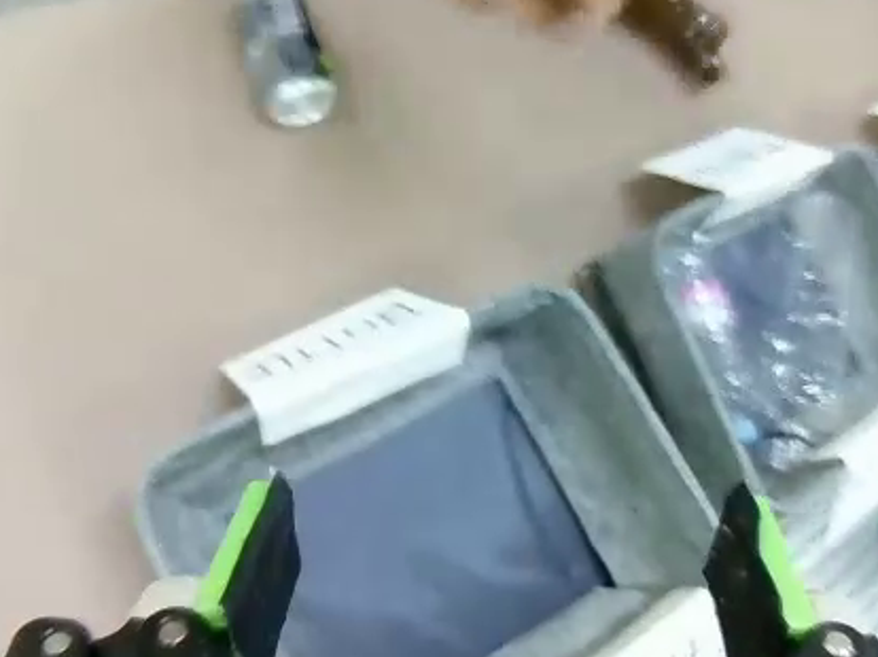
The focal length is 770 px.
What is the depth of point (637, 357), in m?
0.531
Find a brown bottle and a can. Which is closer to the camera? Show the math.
Brown bottle: at (662, 11), depth ≈ 65.3 cm
Can: at (285, 56), depth ≈ 50.8 cm
Depths: 50.8 < 65.3
Closer to the camera: can
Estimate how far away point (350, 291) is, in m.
0.522
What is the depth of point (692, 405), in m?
0.495
